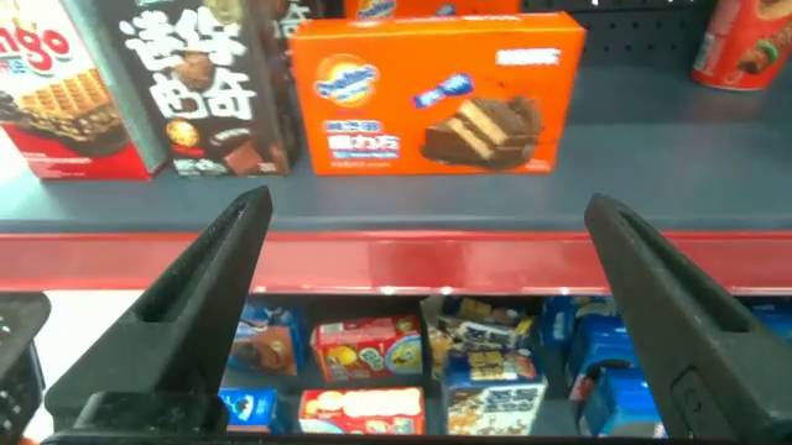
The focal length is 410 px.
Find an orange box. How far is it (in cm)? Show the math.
Location: (436, 93)
Endpoints: (300, 100), (571, 92)
Size in pixels = √((571 − 300)² + (100 − 92)²) = 271 px
True size ≈ 17.5 cm
Distance = focal length × true size ÷ size in pixels = 410 × 17.5 ÷ 271 = 26.5 cm
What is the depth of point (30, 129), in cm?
28.9
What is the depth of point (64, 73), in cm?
25.7
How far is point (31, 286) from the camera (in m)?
0.283
